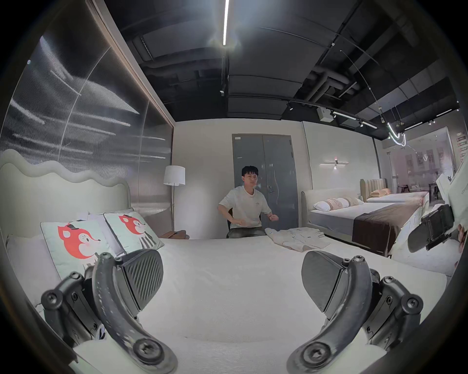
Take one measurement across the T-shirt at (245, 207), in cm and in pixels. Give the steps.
Actual size ≈ 52.3 cm
Edges: (235, 187), (255, 226)
Size in pixels = √((255 - 235)² + (226 - 187)²) = 44 px
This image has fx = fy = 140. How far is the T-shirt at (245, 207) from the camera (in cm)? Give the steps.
Distance from the camera = focal length · actual size / size in pixels = 140 · 52.3 / 44 = 166.4 cm
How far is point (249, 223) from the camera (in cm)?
156.3
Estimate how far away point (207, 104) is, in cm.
299.3
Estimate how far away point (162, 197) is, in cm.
232.4
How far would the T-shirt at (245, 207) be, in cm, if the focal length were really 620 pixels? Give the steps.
Distance from the camera = focal length · actual size / size in pixels = 620 · 52.3 / 44 = 737.0 cm
